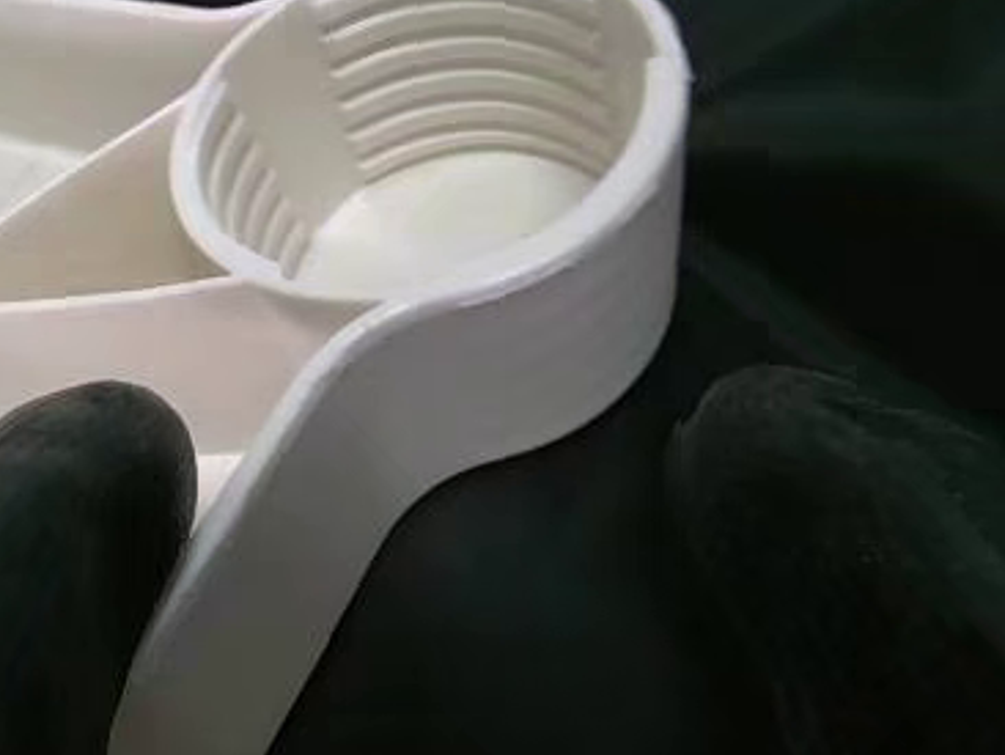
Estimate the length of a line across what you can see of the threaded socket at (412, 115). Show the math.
True span ≈ 5.1 cm
Edges: (171, 174), (646, 58)
Span in the image = √((646 - 171)² + (174 - 58)²) = 489 px
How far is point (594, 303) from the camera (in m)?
0.106
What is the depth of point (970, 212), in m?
0.109
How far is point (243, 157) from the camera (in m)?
0.127
